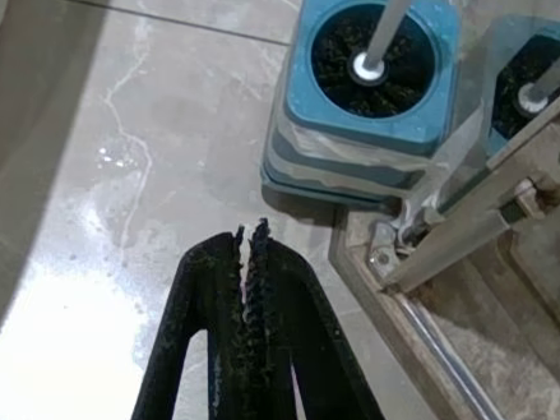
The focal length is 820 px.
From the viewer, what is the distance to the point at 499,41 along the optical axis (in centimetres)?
46.8

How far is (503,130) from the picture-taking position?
17.49 inches

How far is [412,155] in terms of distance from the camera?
1.778ft

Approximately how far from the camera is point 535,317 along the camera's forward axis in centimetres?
66.0

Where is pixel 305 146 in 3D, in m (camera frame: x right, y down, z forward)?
(0.013, -0.040, 0.550)

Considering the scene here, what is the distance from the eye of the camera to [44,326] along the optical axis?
627 mm

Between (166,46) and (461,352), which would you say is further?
(166,46)

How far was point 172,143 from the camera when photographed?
2.256 feet

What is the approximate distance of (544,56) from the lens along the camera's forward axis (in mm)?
428

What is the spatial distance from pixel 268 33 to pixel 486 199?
336mm

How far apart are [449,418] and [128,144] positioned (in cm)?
33.4

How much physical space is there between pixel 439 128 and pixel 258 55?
0.789 feet

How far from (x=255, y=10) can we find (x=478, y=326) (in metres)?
0.325

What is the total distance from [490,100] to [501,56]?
2.3 centimetres

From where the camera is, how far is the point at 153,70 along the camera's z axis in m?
0.703

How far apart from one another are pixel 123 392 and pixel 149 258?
0.110 m

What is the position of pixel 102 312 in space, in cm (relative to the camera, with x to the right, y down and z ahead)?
(-14.3, 8.2, 63.9)

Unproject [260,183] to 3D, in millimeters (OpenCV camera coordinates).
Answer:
(-20, -20, 695)

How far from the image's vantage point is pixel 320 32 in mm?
550
